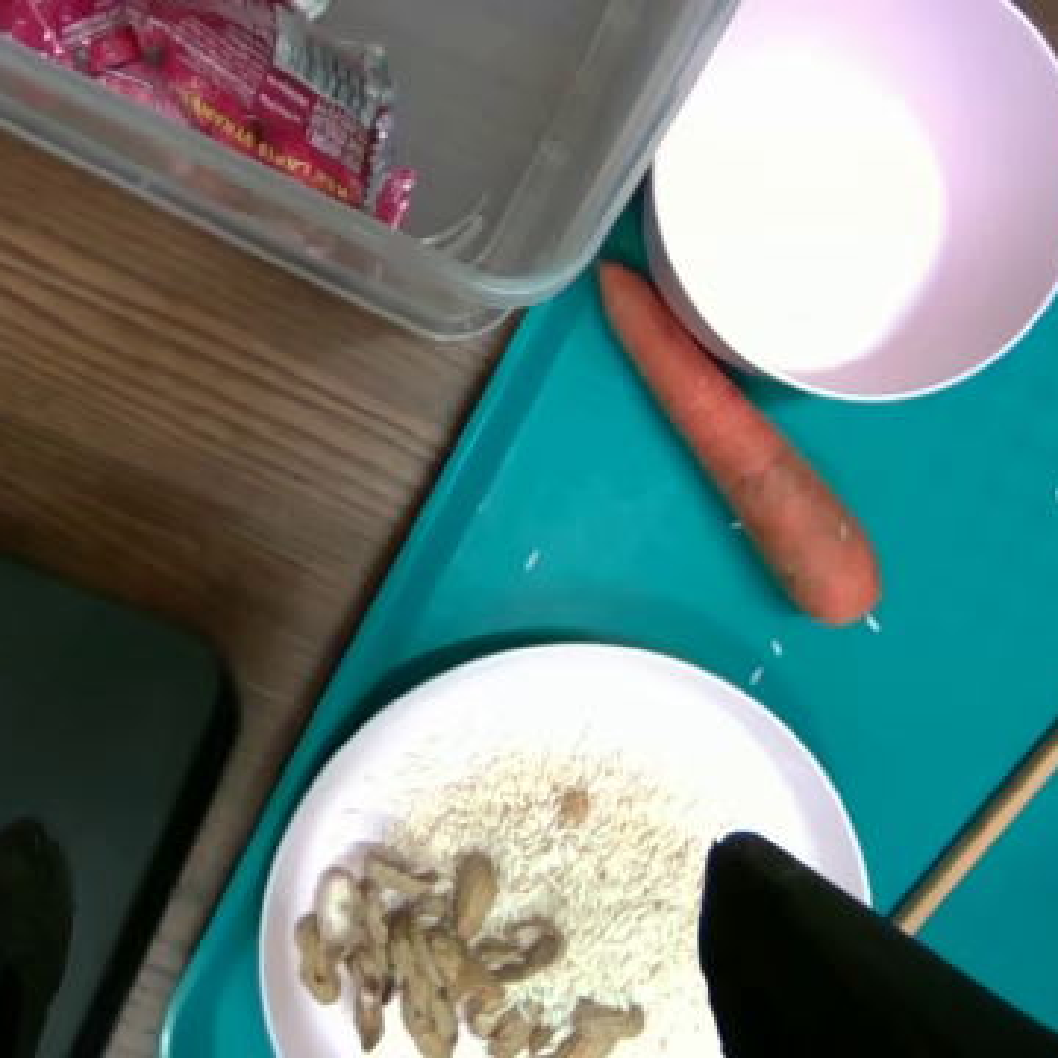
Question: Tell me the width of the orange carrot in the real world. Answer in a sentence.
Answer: Edge to edge, the orange carrot spans 0.9 in.

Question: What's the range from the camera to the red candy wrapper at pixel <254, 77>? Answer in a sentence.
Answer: The distance from the camera to the red candy wrapper at pixel <254, 77> is 9.6 in.

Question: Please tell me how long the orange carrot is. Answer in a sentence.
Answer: The maximum extent of the orange carrot is roughly 5.0 in.

